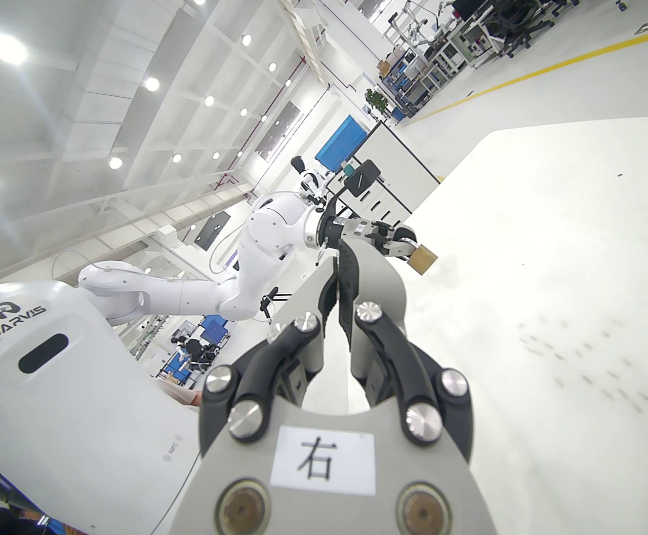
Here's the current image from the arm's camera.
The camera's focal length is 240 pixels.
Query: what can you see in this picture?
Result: i can see a gripper, a white robot with another arm, a small tan block, a white table, a plant, office chairs, and ceiling lights.
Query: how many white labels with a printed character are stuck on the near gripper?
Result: there is one white label on it.
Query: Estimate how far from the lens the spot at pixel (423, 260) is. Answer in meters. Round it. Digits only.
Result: 0.4
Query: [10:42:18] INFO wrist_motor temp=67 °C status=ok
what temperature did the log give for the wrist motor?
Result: 67 °c
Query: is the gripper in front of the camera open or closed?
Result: the gripper looks closed, with its two fingertips together.
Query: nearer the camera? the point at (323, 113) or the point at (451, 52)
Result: point at (451, 52)
